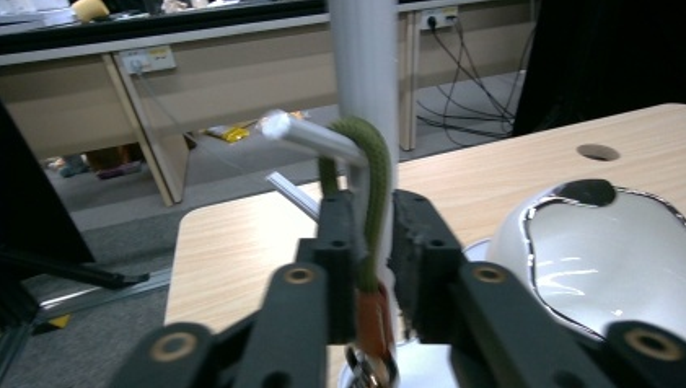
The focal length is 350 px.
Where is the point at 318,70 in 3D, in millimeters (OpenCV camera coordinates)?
(-108, -544, 1565)

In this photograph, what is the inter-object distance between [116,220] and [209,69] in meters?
0.792

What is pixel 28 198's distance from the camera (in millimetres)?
1005

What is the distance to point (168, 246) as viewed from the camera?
1.383 meters

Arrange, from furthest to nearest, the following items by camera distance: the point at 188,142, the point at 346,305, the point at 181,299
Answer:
the point at 188,142 → the point at 181,299 → the point at 346,305

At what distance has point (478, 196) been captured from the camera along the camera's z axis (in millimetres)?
416

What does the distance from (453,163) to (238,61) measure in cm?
120.9

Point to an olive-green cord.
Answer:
(377, 185)

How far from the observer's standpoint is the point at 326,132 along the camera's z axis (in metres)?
0.082

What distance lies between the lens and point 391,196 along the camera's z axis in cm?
10.4

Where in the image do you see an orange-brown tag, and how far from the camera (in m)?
(373, 320), 0.115 m

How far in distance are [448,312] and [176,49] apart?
59.46 inches

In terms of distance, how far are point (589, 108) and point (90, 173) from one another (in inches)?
95.66

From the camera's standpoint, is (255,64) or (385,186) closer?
(385,186)

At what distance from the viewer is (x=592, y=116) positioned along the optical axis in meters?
1.346

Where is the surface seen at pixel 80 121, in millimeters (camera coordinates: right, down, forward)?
(-997, -276, 1336)

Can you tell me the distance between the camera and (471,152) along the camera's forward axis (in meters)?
0.506

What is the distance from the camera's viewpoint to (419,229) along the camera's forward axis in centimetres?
8.3

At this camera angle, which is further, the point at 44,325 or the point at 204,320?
the point at 44,325

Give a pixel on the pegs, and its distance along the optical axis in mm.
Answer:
(303,134), 84 mm
